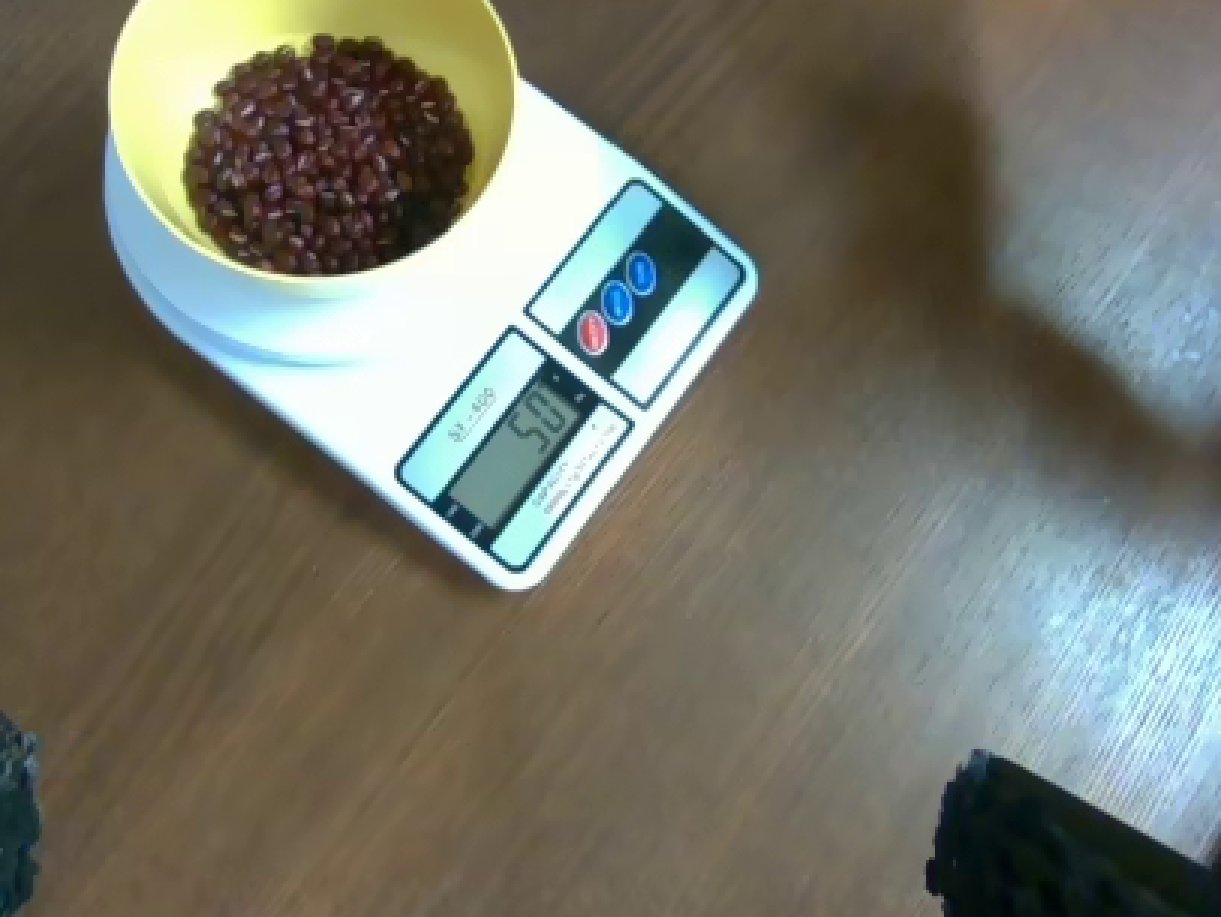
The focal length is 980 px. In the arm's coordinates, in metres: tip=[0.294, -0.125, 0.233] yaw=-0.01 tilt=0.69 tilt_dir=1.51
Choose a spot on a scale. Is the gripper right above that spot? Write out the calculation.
Scale: pixel (563, 365)
Where the gripper would land: (467, 720)
Offset right in the image ~ 0.031 m
Offset up in the image ~ 0.121 m
Image right, in the arm's axes = (cos(yaw), sin(yaw)) = (cos(-0.01), sin(-0.01)) = (1.000, -0.010)
Image up, in the arm's axes = (-sin(yaw), cos(yaw)) = (0.010, 1.000)
Move = offset right * image right + offset up * image up = 0.031 * (1.000, -0.010) + 0.121 * (0.010, 1.000) = (0.032, 0.121) m
Target = tip + move = (0.294, -0.125) + (0.032, 0.121) = (0.326, -0.004) m
Length of the move = sqrt(0.032**2 + 0.121**2) = 0.125 m
Lined up (within 0.02 m)? 0.125 >= 0.02, so no
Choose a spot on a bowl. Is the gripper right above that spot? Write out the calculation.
Bowl: pixel (443, 22)
Where the gripper would land: (467, 720)
Offset right in the image ~ -0.013 m
Offset up in the image ~ 0.220 m
Image right, in the arm's axes = (cos(yaw), sin(yaw)) = (cos(-0.01), sin(-0.01)) = (1.000, -0.010)
Image up, in the arm's axes = (-sin(yaw), cos(yaw)) = (0.010, 1.000)
Move = offset right * image right + offset up * image up = -0.013 * (1.000, -0.010) + 0.220 * (0.010, 1.000) = (-0.011, 0.220) m
Target = tip + move = (0.294, -0.125) + (-0.011, 0.220) = (0.283, 0.095) m
Length of the move = sqrt((-0.011)**2 + 0.220**2) = 0.220 m
Lined up (within 0.02 m)? 0.220 >= 0.02, so no
